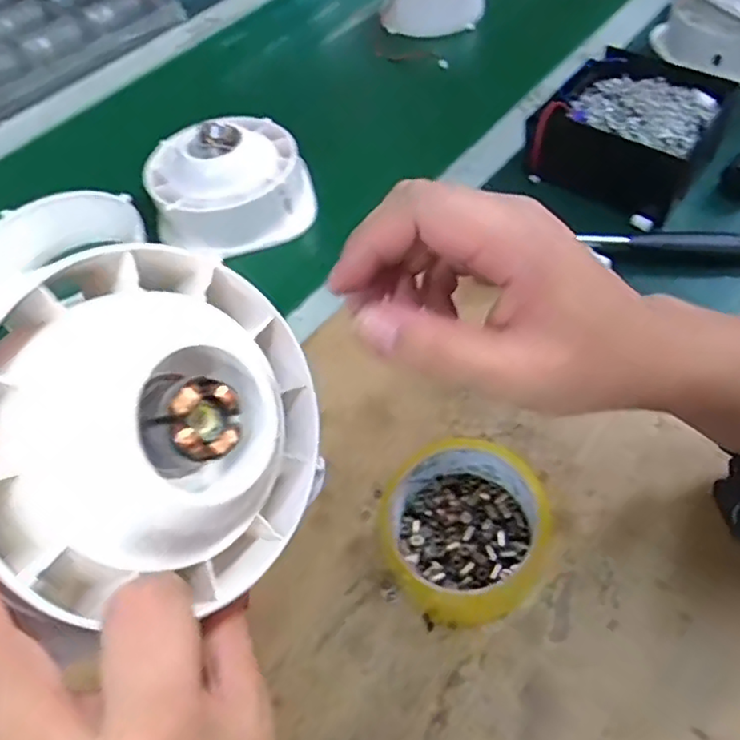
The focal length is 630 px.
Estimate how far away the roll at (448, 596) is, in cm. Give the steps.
Edges: (464, 437), (464, 626)
Physical size ≈ 10.7 cm
Size in the image = 626 − 437 = 189 px
Distance from the camera = focal length × physical size ÷ size in the image = 630 × 10.7 ÷ 189 = 35.7 cm
